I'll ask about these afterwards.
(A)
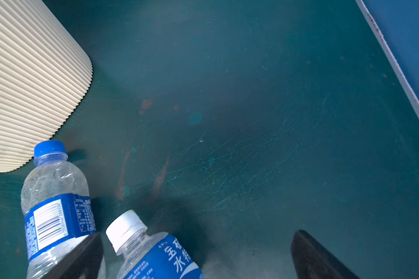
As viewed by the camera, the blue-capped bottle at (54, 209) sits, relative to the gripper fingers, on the left.
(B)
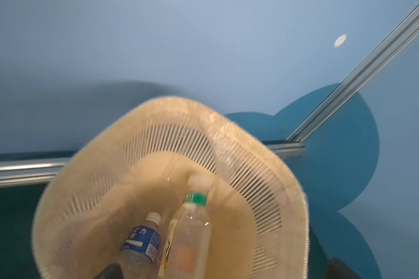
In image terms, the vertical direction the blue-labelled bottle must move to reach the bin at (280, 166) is up.
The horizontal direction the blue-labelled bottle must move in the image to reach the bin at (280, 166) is right.
